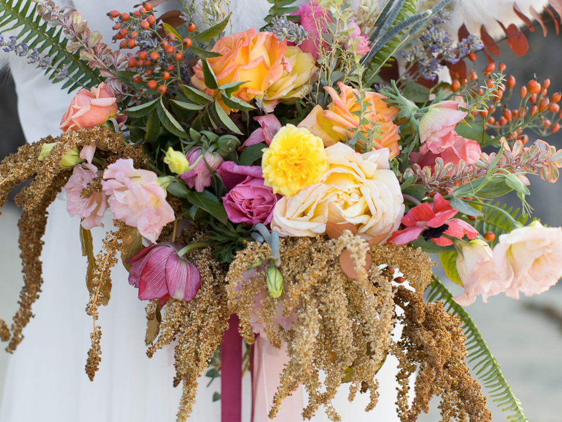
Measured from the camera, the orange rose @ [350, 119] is 30.7 in away.
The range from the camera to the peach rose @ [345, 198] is 29.5 in.
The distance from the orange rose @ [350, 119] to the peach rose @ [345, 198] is 2.8 in.
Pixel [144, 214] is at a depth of 30.2 in.
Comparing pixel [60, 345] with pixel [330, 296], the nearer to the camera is pixel [330, 296].
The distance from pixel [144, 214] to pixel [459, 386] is 12.1 in.
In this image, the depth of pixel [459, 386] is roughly 31.8 in.
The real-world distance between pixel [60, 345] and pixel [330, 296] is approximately 16.3 in.
